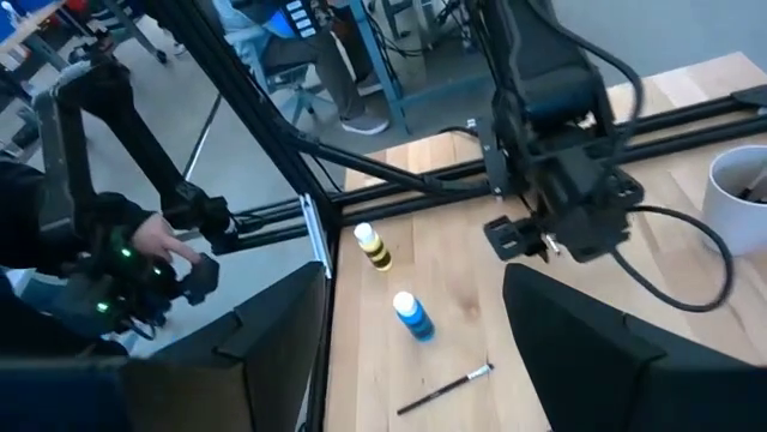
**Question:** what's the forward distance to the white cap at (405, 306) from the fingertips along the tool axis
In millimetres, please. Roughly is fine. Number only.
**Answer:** 324

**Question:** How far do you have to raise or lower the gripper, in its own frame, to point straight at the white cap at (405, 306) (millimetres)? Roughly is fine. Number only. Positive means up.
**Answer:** -228

